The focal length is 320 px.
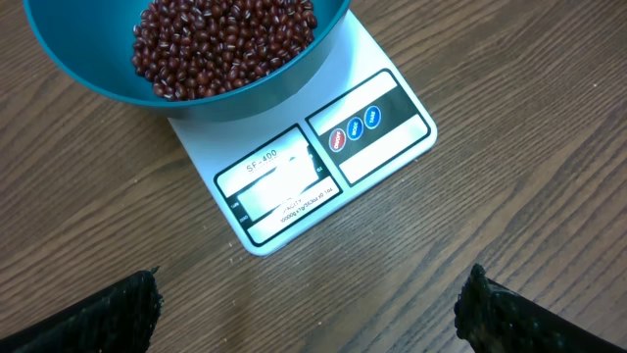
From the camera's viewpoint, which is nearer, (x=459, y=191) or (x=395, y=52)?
(x=459, y=191)

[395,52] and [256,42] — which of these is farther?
[395,52]

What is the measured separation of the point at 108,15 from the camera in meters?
0.20

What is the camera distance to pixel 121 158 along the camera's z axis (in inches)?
9.44

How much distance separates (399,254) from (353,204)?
0.04 metres

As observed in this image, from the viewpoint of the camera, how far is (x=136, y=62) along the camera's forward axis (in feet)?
0.66

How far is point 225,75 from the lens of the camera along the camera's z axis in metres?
0.19

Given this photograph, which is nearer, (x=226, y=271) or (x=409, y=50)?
(x=226, y=271)

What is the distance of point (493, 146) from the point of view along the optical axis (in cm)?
22.5

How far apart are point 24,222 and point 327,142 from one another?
0.762 feet

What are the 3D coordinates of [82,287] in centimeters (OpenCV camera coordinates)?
(-16.3, 7.7, 22.1)

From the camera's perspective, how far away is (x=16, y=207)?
0.24 metres

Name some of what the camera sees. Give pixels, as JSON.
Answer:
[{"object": "bowl", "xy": [245, 83]}]

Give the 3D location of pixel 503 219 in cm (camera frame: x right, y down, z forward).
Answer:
(12.7, 2.8, 21.4)

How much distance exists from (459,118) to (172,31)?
204 mm

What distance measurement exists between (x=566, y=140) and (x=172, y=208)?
285 mm

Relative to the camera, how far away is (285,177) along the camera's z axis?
0.21 m

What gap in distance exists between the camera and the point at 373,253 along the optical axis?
0.21 meters
